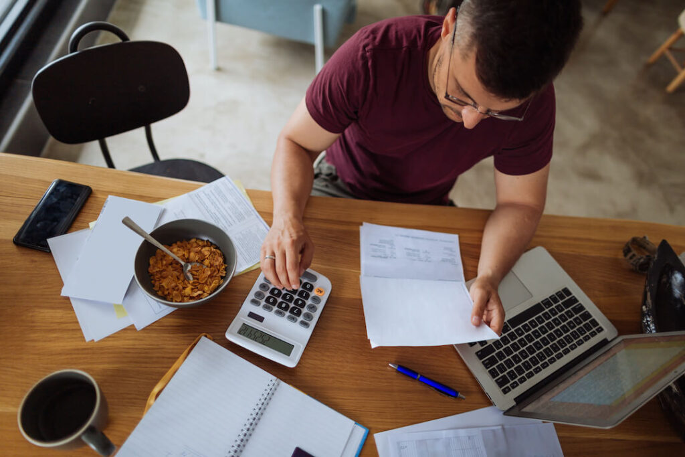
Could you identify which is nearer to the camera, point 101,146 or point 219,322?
point 219,322

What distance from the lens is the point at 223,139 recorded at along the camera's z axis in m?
2.02

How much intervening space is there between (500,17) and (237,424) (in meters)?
0.74

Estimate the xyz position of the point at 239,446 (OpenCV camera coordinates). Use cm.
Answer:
(-17, 35, 67)

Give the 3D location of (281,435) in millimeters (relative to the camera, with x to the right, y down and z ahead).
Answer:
(-101, 345, 688)

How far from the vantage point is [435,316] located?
817 mm

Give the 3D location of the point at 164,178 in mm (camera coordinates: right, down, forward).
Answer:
(-400, -111, 927)

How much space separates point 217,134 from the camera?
6.65ft

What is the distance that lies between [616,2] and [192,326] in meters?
3.67

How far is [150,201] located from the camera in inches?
34.9

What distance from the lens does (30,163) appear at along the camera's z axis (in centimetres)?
88

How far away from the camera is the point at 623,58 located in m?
2.72

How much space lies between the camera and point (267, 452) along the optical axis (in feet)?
2.21

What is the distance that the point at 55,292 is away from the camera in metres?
0.75

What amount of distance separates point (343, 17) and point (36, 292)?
176 cm

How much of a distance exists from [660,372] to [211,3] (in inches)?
84.8

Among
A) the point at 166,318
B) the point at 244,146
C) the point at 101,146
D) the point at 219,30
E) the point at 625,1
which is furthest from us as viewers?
the point at 625,1

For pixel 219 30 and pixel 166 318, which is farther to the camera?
pixel 219 30

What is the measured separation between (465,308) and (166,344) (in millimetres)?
576

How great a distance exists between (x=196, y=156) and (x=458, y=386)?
1.61m

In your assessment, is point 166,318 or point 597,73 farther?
point 597,73

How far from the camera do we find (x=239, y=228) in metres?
0.88

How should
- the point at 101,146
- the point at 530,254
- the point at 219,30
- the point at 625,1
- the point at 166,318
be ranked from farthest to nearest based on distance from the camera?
the point at 625,1, the point at 219,30, the point at 101,146, the point at 530,254, the point at 166,318
